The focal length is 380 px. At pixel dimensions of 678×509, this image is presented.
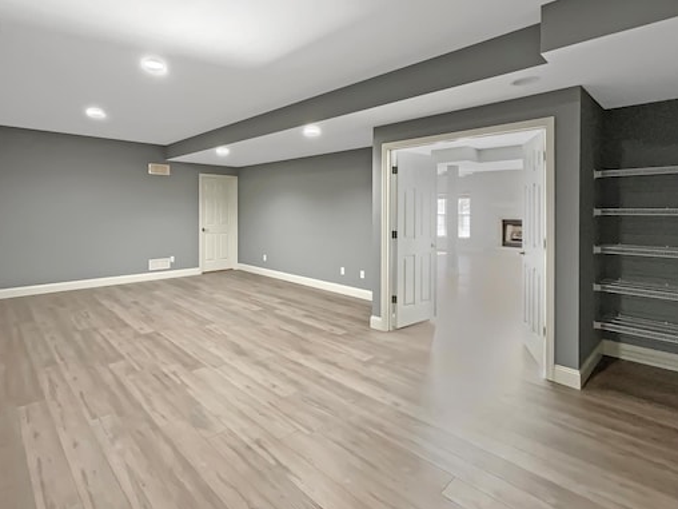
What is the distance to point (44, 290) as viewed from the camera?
576 centimetres

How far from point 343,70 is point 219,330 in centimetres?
301

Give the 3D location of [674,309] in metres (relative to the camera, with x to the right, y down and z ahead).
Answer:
(2.91, 0.48, 3.51)

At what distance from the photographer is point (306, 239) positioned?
23.0ft

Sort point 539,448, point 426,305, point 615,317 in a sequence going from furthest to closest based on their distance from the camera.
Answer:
point 426,305 → point 615,317 → point 539,448

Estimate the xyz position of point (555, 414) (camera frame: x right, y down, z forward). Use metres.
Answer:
(1.46, 1.09, 2.67)

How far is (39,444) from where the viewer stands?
81.2 inches

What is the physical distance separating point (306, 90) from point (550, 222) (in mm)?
2563

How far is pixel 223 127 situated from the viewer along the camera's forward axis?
5.47 metres

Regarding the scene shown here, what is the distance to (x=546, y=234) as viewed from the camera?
3.22 m

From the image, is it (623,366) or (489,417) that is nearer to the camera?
(489,417)

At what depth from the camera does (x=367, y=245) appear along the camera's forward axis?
6070 mm

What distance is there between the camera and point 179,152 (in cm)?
663

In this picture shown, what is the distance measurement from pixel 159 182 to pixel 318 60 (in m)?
5.29

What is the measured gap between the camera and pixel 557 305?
3.19m

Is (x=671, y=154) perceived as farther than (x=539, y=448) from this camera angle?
Yes

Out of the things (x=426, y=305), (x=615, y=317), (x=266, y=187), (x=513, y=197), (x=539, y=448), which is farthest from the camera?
(x=513, y=197)

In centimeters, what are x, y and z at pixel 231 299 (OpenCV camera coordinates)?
(-169, 71, 574)

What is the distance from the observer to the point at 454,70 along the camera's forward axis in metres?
2.94

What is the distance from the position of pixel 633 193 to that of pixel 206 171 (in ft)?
23.2

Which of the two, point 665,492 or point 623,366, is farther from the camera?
point 623,366

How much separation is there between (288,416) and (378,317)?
2182 mm

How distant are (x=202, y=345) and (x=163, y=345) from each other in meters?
0.39
